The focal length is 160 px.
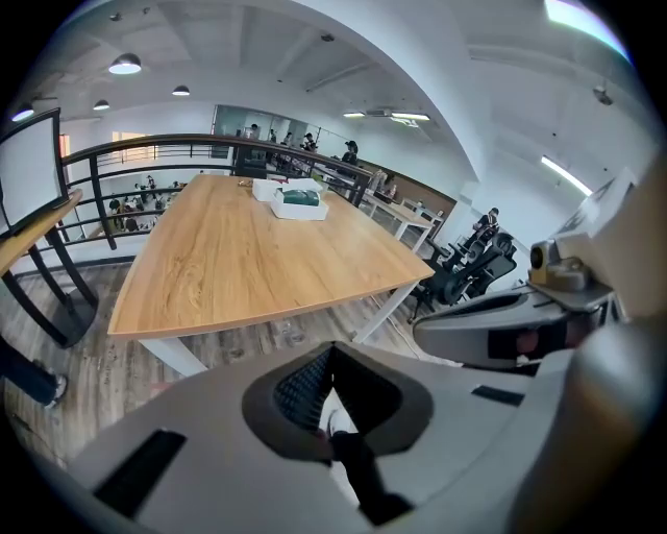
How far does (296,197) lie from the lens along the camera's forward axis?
55.0 cm

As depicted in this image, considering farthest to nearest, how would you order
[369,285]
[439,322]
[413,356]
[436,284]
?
[436,284]
[413,356]
[369,285]
[439,322]

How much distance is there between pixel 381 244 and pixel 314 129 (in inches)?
257.40

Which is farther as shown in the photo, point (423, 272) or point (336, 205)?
point (336, 205)

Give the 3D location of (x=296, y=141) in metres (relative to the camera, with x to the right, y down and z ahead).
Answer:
(-1.384, -4.725, 4.983)

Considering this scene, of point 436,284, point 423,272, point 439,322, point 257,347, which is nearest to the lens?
point 439,322

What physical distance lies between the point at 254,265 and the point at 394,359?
1.101ft

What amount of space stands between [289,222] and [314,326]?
809mm

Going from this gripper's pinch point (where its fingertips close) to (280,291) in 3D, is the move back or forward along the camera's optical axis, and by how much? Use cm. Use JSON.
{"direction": "forward", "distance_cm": 19.5}

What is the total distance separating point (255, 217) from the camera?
1.637ft

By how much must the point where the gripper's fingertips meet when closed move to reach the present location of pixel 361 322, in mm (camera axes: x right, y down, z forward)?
(228, 429, 1151)

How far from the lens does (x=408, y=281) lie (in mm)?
515

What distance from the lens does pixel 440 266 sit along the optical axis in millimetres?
1433

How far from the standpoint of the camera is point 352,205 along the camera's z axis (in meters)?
1.034

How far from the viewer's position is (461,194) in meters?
3.501

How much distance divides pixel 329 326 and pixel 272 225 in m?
0.891

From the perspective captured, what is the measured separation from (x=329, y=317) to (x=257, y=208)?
3.086 ft

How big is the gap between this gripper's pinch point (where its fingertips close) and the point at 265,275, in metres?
0.263

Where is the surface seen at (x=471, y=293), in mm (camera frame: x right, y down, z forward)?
(1551, 316, 1410)

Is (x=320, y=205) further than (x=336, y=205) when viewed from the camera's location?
No

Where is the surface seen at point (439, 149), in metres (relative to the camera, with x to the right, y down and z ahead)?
(3.326, -3.630, 3.692)

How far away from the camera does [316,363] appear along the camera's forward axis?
8.2 cm

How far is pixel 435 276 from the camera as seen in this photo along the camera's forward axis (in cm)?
130.4

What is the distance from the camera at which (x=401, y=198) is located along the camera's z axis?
507.1 centimetres

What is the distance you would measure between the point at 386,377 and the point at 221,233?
0.477 meters

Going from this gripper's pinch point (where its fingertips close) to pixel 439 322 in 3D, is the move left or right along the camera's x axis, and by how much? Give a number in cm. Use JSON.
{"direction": "right", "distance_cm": 7.0}

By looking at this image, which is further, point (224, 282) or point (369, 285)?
point (369, 285)
